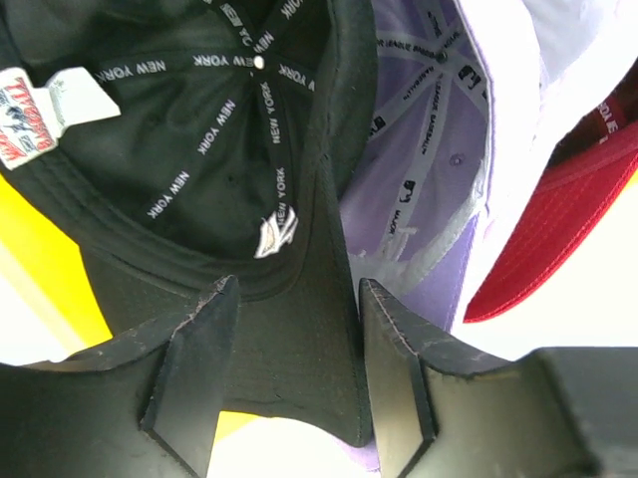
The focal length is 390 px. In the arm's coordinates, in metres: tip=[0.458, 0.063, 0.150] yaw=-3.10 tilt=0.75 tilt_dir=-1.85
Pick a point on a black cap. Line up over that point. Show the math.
Black cap: at (217, 174)
Going straight down, the gripper lands at: (261, 244)
Error right in the picture ~ -0.023 m
Error up in the picture ~ 0.041 m
Picture right, in the arm's axes = (cos(yaw), sin(yaw)) = (cos(-3.10), sin(-3.10)) = (-0.999, -0.042)
Picture up, in the arm's axes = (-sin(yaw), cos(yaw)) = (0.042, -0.999)
Move = error right * picture right + error up * picture up = -0.023 * (-0.999, -0.042) + 0.041 * (0.042, -0.999) = (0.025, -0.040) m
Goal = tip + move = (0.458, 0.063) + (0.025, -0.040) = (0.483, 0.023) m
Distance to move = sqrt(0.025**2 + (-0.040)**2) = 0.047 m
Lined up to begin with (within 0.02 m)? 0.047 >= 0.02, so no
